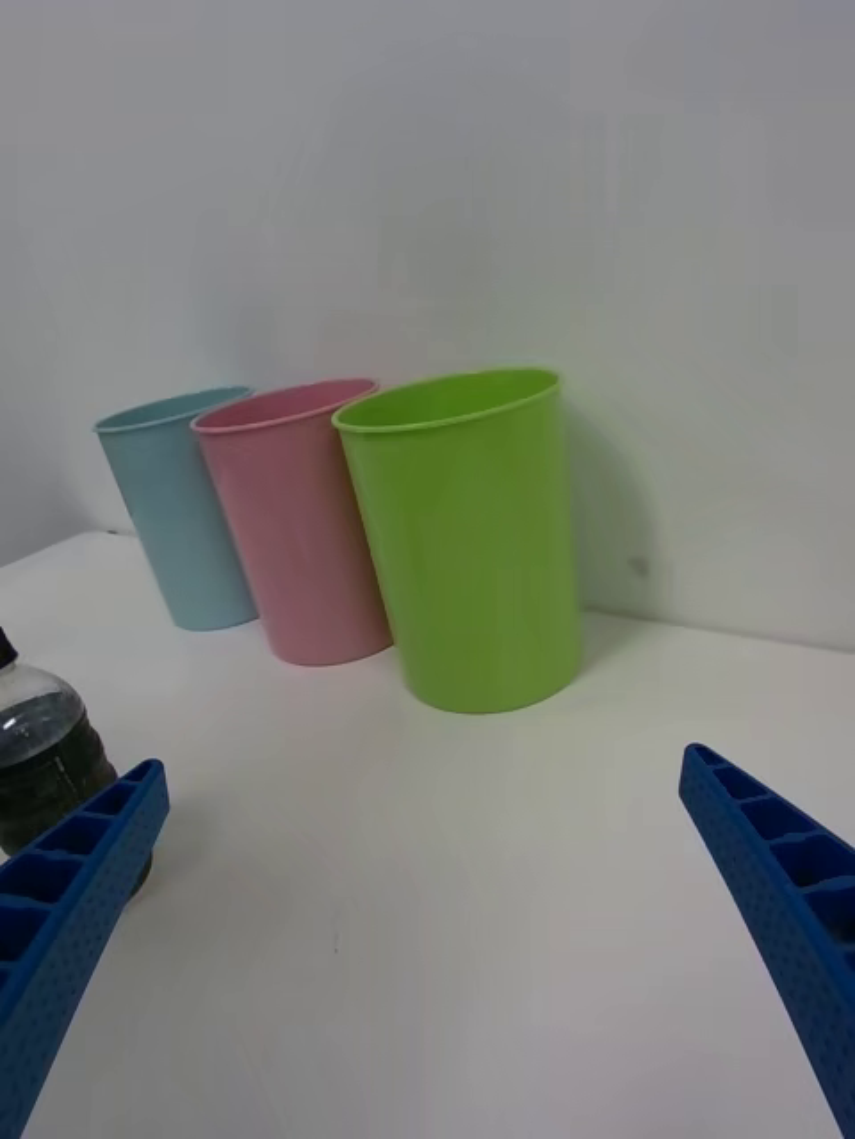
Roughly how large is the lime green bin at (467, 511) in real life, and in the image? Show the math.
Actual size ≈ 26.1 cm
Edges: (443, 378), (484, 710)
Size in the image = √((484 - 443)² + (710 - 378)²) = 335 px
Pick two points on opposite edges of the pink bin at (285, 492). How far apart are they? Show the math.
Actual size ≈ 26.6 cm
Edges: (281, 389), (334, 662)
Size in the image = √((334 - 281)² + (662 - 389)²) = 278 px
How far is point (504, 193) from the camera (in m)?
0.51
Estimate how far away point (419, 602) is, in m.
0.49
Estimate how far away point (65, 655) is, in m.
0.74
